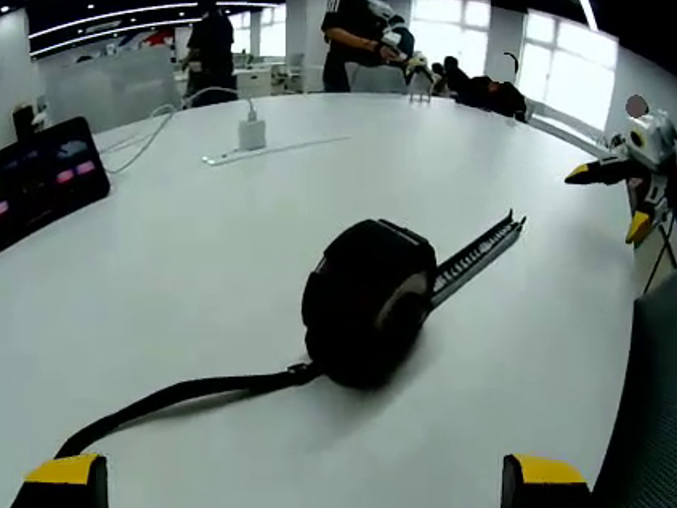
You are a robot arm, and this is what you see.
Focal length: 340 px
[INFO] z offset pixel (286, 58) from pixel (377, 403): 5.275 meters
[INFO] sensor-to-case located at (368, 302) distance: 0.163 meters
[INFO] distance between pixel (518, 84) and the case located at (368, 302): 5.633 meters
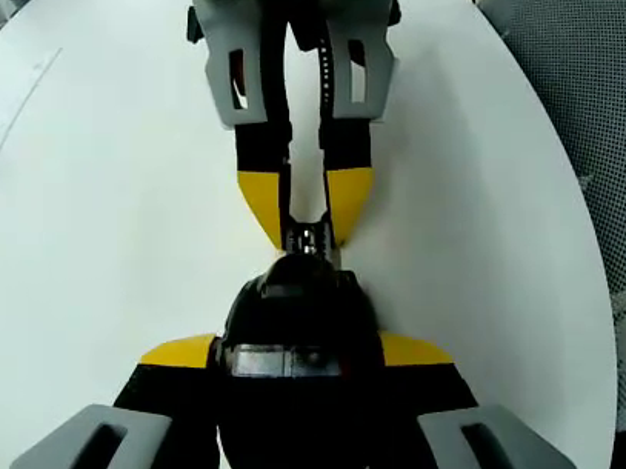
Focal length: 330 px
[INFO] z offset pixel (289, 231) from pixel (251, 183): 0.024 meters
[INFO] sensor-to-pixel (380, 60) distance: 0.120 meters
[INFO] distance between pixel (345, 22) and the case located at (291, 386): 0.132 meters
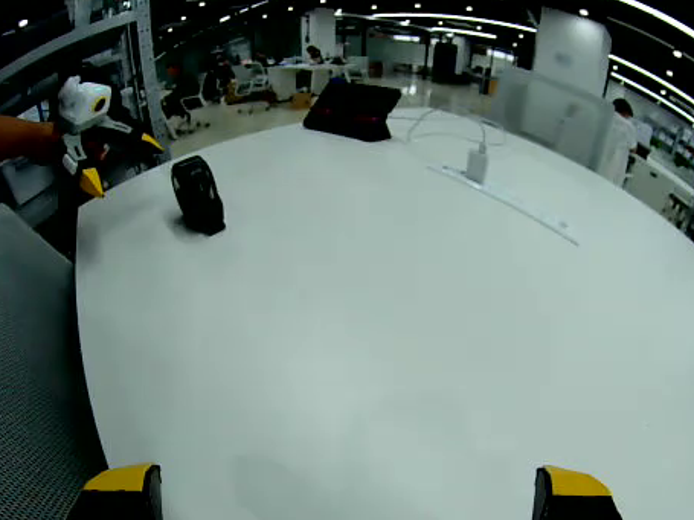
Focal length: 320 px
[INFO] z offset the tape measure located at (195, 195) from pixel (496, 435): 0.179 meters
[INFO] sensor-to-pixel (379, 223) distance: 0.383 meters
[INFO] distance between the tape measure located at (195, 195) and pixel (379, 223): 0.224 meters
